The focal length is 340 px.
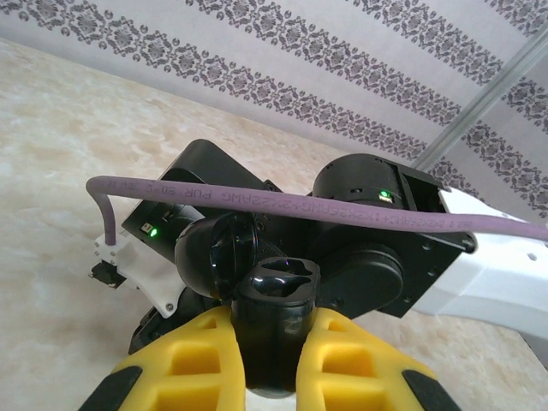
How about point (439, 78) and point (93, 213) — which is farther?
point (439, 78)

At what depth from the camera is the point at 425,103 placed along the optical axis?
89.6 cm

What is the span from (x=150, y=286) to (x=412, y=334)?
45.2cm

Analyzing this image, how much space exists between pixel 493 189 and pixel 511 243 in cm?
83.5

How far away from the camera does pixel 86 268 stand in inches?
14.07

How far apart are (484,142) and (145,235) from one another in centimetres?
99.2

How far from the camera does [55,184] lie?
41.1 cm

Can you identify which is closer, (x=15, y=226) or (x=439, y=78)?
(x=15, y=226)

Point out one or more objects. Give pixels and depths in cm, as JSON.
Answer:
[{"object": "open charging case", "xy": [278, 282], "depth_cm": 8.9}]

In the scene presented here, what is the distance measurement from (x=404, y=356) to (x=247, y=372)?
1.46 inches

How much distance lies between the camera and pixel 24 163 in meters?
0.41

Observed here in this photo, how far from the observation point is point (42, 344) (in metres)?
0.29

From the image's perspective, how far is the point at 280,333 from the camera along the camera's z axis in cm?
7.6

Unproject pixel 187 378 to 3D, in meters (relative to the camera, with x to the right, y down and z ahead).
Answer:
(-0.015, 0.030, 0.060)

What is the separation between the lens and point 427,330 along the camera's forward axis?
0.56 meters

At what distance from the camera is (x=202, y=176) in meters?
0.17

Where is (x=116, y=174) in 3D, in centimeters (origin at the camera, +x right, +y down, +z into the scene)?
(-21.3, -4.8, 47.3)

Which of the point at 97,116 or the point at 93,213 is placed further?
the point at 97,116
